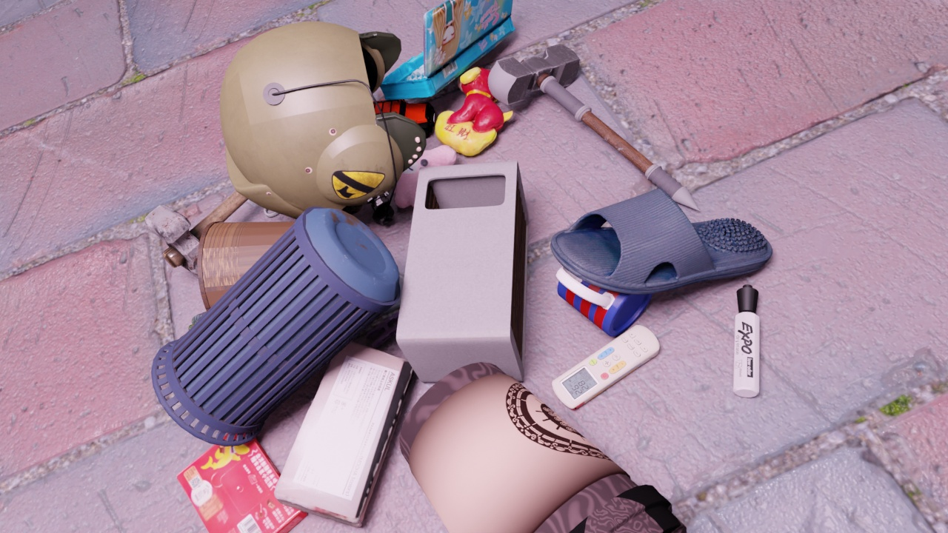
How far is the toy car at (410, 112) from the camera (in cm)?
97.3
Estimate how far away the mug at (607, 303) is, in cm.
73.3
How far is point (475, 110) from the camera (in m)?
0.912
